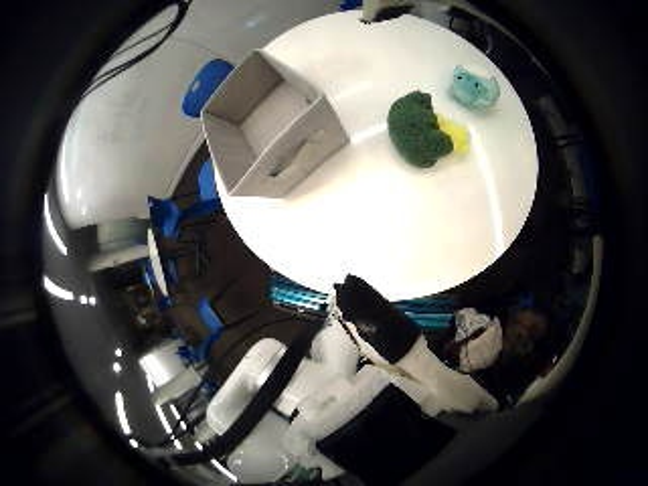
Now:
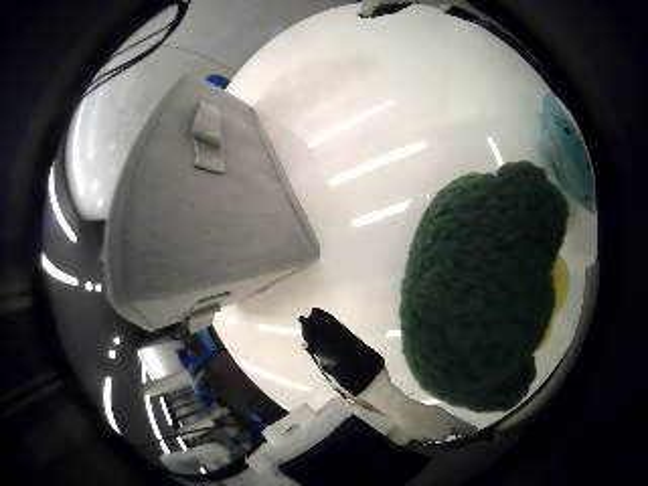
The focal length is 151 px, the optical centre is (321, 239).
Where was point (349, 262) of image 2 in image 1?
[365, 139]
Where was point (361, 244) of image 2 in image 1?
[369, 131]
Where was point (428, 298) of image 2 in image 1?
[393, 117]
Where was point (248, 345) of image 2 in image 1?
[292, 231]
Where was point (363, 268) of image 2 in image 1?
[371, 140]
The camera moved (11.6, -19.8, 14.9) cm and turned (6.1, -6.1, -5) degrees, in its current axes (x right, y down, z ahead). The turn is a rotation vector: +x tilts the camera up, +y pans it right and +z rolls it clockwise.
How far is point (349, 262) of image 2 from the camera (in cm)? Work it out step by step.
Match in image 1: (365, 139)
Lens distortion: too large to triangulate
Depth by eye ≈ 14.4 cm
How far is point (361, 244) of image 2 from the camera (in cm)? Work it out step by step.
Match in image 1: (369, 131)
Lens distortion: too large to triangulate
Depth by eye ≈ 13.7 cm
